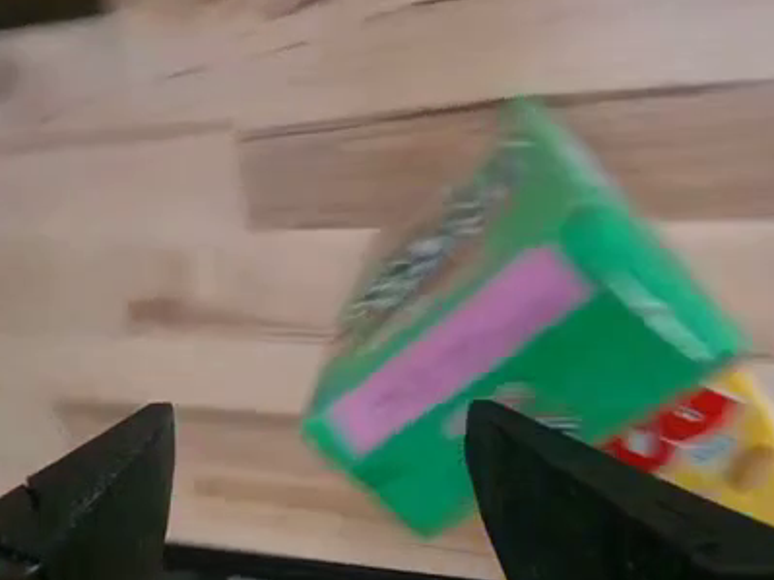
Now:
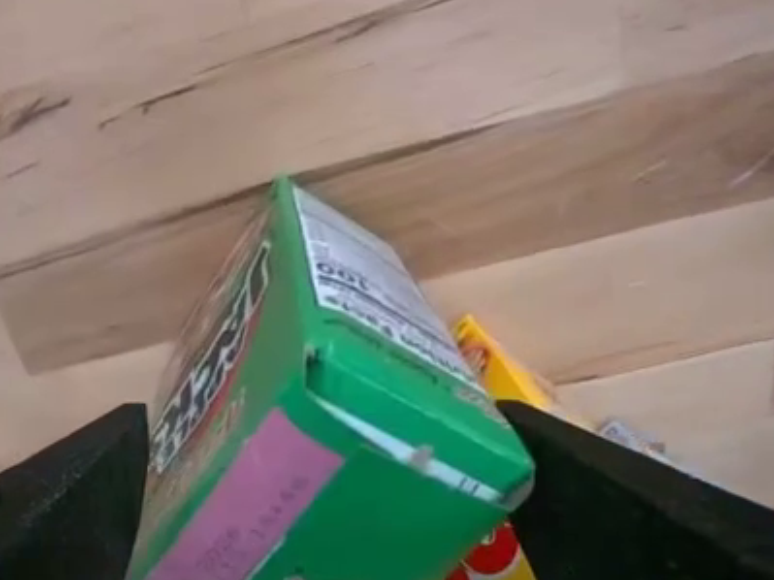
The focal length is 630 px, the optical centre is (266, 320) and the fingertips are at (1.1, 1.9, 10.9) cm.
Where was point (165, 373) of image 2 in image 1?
[366, 254]
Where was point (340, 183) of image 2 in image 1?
[586, 112]
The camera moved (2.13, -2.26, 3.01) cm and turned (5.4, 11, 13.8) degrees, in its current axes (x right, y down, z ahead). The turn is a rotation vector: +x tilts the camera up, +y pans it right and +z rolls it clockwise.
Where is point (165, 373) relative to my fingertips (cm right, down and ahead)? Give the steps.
Same point in image 1: (366, 254)
Lens distortion: small
Without the rotation = (366, 254) rotated by (-5.4, -11, -13.8) degrees = (234, 306)
Shift in x = 234 - 165 = 69 px
Pixels from centre = 234 - 266 = -32 px
Depth = (focal length * move right - pixels from centre * move ahead) / shift = (630 * 2.13 - (-32) * 3.01) / 69 = (1341.9 - (-96.32)) / 69 = 1438.22 / 69 = 20.8 cm
Right of the camera = (x - centre x) * depth / focal length = (165 - 266) * 20.8 / 630 = -3.3 cm
Down from the camera = (y - centre y) * depth / focal length = (373 - 320) * 20.8 / 630 = 1.7 cm
From the fingertips = (right, down, depth) - fingertips = (-3.3, 1.7, 20.8) - (1.1, 1.9, 10.9) = (-4.4, -0.2, 9.9) cm
Is that point where the fingertips would close? no
